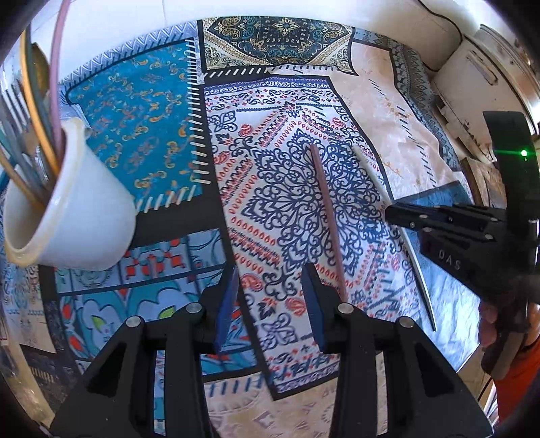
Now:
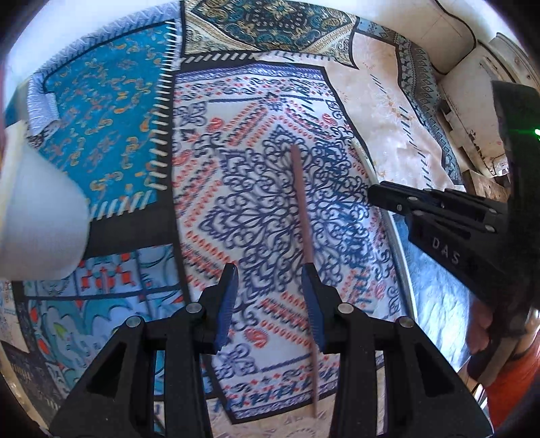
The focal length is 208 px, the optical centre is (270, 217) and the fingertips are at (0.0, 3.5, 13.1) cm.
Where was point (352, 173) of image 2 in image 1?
[361, 165]
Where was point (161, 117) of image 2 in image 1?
[196, 124]
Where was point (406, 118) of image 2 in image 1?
[404, 116]
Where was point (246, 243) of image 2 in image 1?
[282, 224]
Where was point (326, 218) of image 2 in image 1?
[344, 202]
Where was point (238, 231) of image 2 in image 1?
[275, 215]
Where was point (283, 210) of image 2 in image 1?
[310, 196]
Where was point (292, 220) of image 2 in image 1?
[317, 204]
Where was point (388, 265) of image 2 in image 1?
[400, 241]
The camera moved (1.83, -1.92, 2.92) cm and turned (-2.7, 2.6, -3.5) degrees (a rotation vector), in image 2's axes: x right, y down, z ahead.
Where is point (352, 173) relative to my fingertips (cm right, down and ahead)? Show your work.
Same point in image 1: (361, 165)
Lens distortion: too large to triangulate
Depth ~ 16.7 cm
Right of the camera ~ 7.0 cm
Down from the camera ~ -3.8 cm
From the fingertips = (right, down, depth) - fingertips = (7.0, -3.8, 16.7) - (0.0, 3.5, 13.1) = (7.0, -7.3, 3.6) cm
Between the fingers? no
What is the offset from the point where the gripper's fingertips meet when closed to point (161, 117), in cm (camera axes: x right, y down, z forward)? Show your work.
Same point in image 1: (196, 124)
Lens distortion: too large to triangulate
Depth ~ 14.5 cm
Right of the camera ~ -9.4 cm
Down from the camera ~ -8.6 cm
From the fingertips = (right, down, depth) - fingertips = (-9.4, -8.6, 14.5) - (0.0, 3.5, 13.1) = (-9.4, -12.1, 1.4) cm
Between the fingers? no
